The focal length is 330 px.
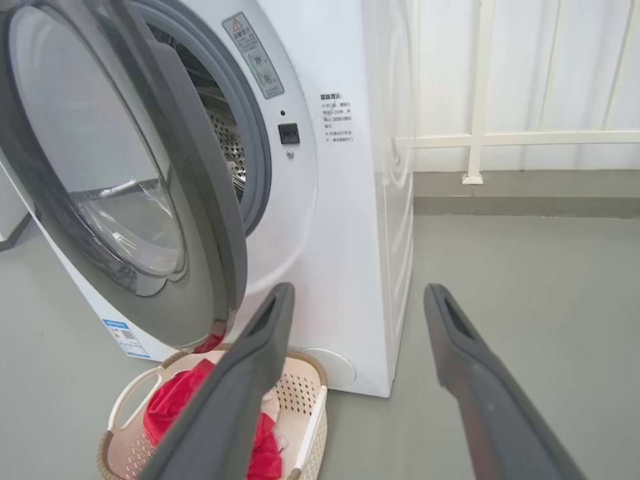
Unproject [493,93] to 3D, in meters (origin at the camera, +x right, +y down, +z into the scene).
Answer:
(0.622, -0.530, 1.165)

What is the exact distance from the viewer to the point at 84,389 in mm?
731

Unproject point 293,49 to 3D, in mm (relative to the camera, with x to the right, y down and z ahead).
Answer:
(-25, -181, 329)

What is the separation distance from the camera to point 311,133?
0.381 metres

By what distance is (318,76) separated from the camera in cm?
33.3

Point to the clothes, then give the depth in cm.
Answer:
[171, 403], 43.8 cm

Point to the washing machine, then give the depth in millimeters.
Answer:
[349,233], 409 millimeters

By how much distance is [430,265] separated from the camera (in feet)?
3.061

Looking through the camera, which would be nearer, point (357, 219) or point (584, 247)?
point (357, 219)

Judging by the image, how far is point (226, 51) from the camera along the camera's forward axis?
1.220ft

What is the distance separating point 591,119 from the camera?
1080 mm

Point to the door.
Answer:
(109, 173)

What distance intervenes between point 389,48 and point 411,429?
0.574m

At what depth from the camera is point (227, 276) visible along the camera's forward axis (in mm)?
285

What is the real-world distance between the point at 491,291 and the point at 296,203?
24.46 inches

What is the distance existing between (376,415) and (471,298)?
0.399m

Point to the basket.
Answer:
(305,427)

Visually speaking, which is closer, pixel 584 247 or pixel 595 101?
pixel 584 247

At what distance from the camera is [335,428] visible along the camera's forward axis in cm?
54.5

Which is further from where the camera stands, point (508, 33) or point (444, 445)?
point (508, 33)

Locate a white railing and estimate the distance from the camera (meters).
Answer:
(589, 137), 1.048 meters

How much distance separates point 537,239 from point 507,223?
5.24 inches
